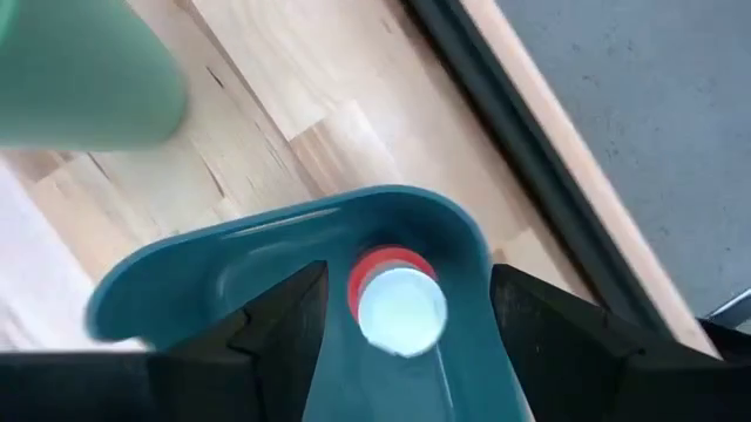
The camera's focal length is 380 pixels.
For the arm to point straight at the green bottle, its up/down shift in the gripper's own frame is 5 cm up.
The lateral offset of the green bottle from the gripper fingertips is 11 cm left.
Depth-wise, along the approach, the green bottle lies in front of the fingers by 4 cm.
